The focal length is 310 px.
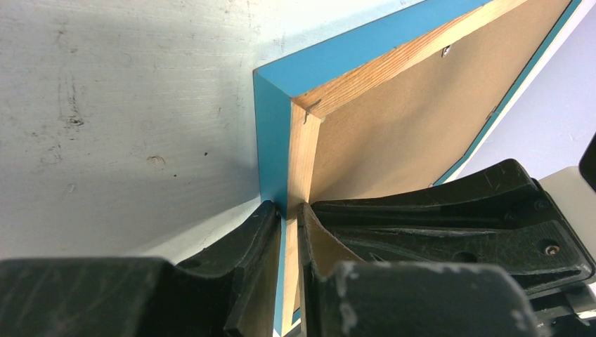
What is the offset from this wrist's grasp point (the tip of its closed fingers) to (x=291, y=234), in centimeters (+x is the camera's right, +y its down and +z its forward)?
(0.2, 1.6, 0.9)

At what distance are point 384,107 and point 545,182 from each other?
0.313ft

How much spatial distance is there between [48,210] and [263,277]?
0.063 m

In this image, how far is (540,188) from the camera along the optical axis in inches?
6.16

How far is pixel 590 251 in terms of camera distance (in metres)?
0.134

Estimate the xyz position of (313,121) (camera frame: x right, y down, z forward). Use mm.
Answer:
(6, -18, 110)

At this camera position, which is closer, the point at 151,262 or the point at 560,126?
the point at 151,262

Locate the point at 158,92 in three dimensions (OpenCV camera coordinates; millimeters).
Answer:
(-38, -22, 83)

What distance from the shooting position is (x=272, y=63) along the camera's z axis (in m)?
0.105

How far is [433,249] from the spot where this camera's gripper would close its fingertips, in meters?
0.076

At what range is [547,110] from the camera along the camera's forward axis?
2.194 feet

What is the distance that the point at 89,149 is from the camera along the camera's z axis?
80mm

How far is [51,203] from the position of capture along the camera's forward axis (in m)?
0.082

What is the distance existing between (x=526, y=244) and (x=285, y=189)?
0.364 ft

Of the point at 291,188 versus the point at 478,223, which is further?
the point at 478,223

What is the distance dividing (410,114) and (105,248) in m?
0.193

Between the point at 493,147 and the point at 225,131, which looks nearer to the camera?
the point at 225,131

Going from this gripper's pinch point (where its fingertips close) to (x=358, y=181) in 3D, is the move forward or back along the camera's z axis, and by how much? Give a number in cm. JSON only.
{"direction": "forward", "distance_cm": 7.0}

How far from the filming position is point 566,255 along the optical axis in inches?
4.92

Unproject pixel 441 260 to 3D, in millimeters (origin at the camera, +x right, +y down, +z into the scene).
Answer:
(69, 42, 144)

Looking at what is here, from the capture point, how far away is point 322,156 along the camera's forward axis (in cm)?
15.7

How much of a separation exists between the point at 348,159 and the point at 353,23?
0.266 ft

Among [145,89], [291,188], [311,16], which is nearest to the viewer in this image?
[145,89]

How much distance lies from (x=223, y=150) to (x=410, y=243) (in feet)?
0.340

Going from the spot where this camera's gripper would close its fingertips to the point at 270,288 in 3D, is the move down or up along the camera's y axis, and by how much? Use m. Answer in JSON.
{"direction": "down", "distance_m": 0.028}

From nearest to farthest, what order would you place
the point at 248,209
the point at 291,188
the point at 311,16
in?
1. the point at 311,16
2. the point at 291,188
3. the point at 248,209

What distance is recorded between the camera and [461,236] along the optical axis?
150 millimetres
